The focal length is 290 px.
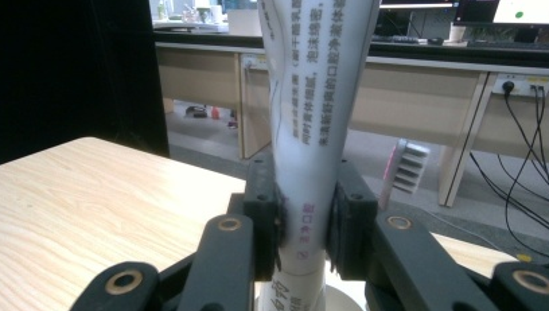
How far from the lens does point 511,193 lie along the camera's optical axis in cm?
154.6

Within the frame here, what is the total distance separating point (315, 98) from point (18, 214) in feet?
1.660

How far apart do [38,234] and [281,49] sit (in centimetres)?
44.0

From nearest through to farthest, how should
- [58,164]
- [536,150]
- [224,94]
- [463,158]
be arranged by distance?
[58,164], [536,150], [463,158], [224,94]

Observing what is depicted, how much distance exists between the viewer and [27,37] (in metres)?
1.048

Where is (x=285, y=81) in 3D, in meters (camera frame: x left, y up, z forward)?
(-0.003, 0.017, 0.066)

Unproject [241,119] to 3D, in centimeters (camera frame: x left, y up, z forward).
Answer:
(20.7, 22.8, 183.8)

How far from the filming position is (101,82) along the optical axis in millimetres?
1342

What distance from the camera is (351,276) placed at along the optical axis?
7.9 centimetres

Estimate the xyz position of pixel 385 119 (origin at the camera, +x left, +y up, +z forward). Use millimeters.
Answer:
(-549, 180, 1452)

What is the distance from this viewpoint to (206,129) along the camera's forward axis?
96.91 inches

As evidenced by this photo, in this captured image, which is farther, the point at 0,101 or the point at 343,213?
the point at 0,101

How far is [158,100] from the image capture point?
53.30 inches

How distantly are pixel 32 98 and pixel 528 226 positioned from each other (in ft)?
7.009

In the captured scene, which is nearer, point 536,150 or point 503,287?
point 503,287

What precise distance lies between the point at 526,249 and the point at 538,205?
411 millimetres

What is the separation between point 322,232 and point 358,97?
1.483m

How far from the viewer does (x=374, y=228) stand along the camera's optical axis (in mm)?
72

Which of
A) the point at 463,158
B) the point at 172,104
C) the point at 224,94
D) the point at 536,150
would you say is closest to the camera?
the point at 536,150

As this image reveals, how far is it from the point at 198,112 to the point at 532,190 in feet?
8.217

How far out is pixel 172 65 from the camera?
195.4 cm

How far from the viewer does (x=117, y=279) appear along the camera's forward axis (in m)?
0.056

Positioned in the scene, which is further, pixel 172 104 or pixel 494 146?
pixel 172 104
